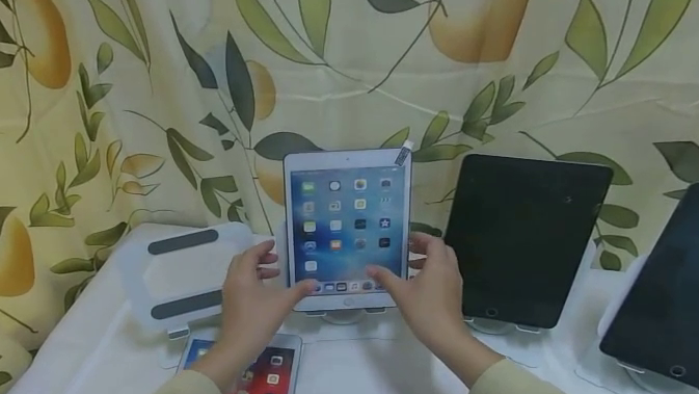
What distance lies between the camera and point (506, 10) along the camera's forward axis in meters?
0.534

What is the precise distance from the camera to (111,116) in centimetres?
65.8

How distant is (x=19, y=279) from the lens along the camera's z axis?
0.557 meters

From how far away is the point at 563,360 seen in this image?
22.62 inches

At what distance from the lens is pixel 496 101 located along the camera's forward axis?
0.557 metres

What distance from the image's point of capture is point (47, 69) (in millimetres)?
506

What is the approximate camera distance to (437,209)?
68.5 centimetres

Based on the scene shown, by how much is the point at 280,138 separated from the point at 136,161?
234 millimetres

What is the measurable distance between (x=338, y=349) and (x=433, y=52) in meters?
0.370

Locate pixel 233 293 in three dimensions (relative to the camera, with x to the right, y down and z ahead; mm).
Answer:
(-112, 103, 464)

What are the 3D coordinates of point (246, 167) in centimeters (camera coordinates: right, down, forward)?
(-14.1, -4.5, 67.0)

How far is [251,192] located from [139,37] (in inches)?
9.99

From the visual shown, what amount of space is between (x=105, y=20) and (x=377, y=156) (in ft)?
1.193

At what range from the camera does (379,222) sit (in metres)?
0.551

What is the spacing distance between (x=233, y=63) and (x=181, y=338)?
36.0 cm

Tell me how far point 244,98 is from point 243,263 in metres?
0.240

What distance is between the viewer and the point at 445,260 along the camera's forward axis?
497 mm

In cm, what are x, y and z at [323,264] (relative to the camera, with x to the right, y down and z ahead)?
(-2.9, 8.4, 55.4)
